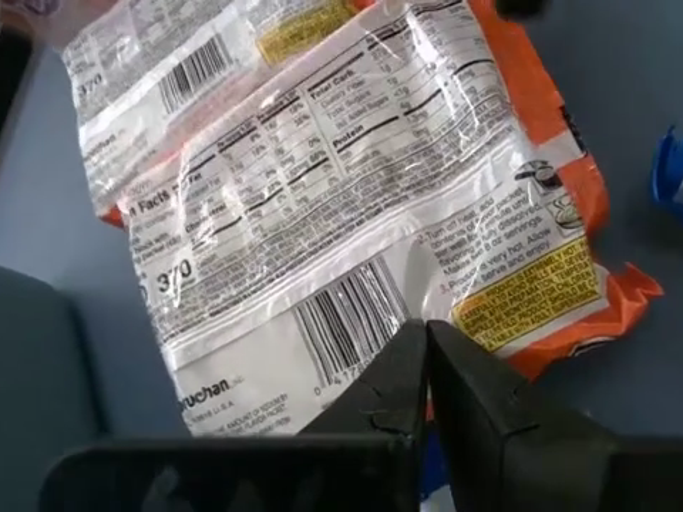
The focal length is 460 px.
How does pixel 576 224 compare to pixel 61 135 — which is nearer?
pixel 576 224

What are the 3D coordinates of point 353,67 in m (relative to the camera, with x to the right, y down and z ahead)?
(0.004, -0.061, 0.150)

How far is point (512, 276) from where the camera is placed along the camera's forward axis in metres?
0.113

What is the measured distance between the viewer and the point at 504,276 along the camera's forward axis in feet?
0.373

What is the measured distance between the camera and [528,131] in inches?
4.88

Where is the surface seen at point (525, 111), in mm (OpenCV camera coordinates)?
(52, -41, 126)

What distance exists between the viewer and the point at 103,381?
0.191 meters

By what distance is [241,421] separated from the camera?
0.137 m

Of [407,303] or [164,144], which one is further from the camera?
[164,144]

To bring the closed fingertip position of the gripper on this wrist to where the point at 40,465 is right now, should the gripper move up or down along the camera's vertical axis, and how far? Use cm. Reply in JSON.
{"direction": "down", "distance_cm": 4.9}

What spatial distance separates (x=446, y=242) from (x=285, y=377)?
6.0 centimetres

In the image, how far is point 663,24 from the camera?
0.394 feet

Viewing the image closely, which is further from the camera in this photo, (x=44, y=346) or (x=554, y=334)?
(x=44, y=346)

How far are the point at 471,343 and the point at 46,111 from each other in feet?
0.873

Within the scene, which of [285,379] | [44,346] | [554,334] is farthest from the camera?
[44,346]

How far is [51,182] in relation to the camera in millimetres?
241

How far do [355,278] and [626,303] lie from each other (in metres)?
0.070

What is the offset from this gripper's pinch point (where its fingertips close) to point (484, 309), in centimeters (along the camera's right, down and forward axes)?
(1.6, -0.7, 0.6)

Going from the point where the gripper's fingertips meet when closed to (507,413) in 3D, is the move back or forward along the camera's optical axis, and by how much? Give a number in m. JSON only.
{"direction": "back", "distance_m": 0.046}

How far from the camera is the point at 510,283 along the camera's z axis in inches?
4.45

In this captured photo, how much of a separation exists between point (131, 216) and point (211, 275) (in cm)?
4.5

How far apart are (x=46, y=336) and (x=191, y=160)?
98 millimetres

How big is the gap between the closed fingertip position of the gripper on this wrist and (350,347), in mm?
27

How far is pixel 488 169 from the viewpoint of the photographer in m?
0.122

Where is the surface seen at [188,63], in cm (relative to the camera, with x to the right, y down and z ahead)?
(-5.9, -7.5, 18.7)

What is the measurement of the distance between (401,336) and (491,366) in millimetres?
22

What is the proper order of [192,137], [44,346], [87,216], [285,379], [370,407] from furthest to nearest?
1. [87,216]
2. [44,346]
3. [192,137]
4. [285,379]
5. [370,407]
